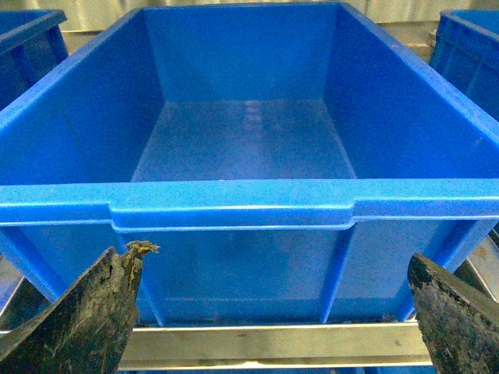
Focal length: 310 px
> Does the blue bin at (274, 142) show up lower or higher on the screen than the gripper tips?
Higher.
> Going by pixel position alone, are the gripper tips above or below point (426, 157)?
Below.
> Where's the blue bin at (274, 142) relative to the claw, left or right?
Right.
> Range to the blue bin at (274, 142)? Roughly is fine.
About 501 millimetres.
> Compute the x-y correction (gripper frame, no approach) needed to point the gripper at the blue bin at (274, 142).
Right by 31 millimetres / down by 114 millimetres.
